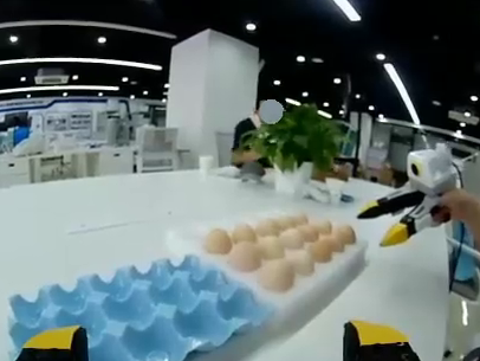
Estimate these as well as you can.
Operator: Hey, how wide's the brown egg located at <244, 258>? (Unit: cm) Round it. Number only.
Robot: 4
Operator: Which one is closer to the lens, the brown egg located at <244, 258> or the potted plant located at <302, 144>, in this image?
Robot: brown egg
Operator: Depth reading at the blue egg tray? (Unit: cm) Round it. Number only.
Robot: 20
